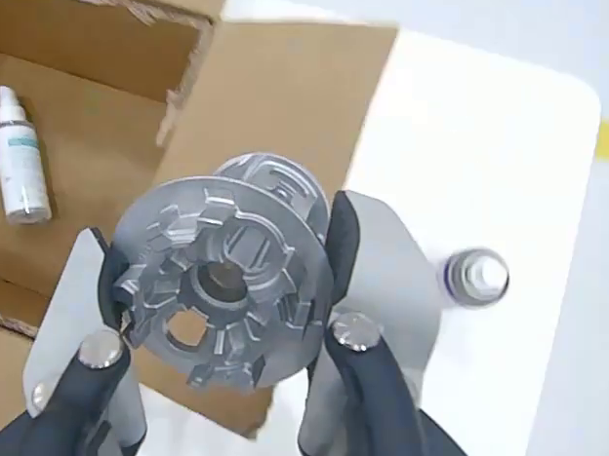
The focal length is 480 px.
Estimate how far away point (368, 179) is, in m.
0.45
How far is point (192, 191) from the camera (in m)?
0.11
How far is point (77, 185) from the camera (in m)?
0.45
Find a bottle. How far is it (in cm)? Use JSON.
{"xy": [23, 186], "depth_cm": 42.0}
